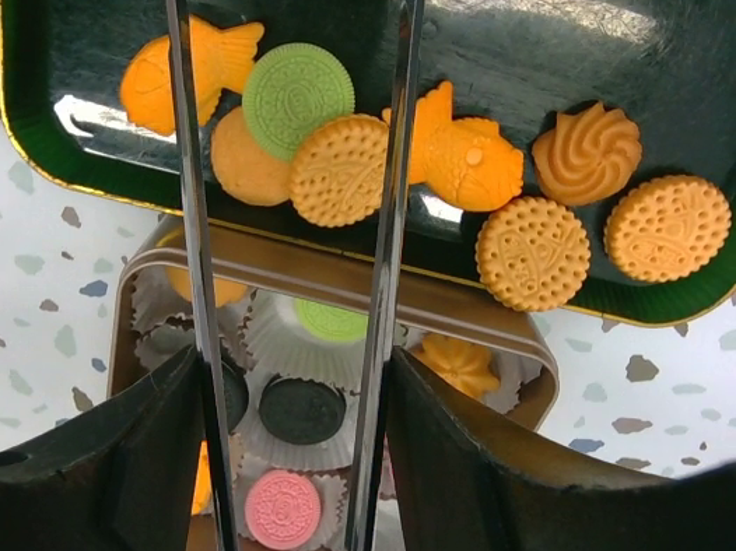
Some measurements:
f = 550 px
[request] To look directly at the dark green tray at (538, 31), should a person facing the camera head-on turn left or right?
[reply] left
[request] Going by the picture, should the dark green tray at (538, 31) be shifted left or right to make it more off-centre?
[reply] right
